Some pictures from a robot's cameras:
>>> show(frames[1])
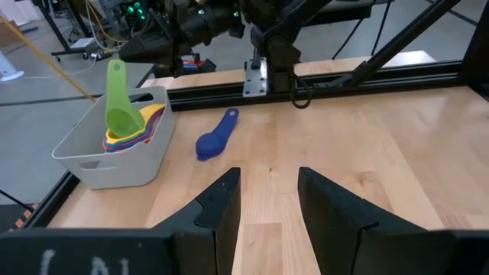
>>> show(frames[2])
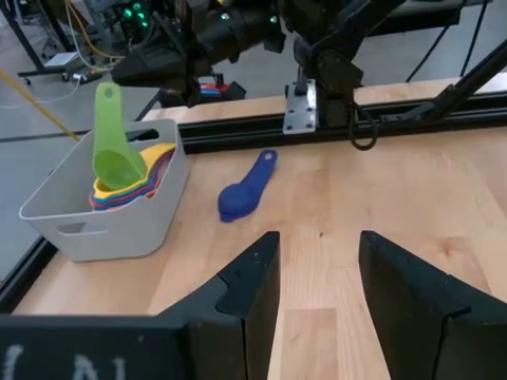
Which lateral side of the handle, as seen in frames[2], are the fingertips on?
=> right
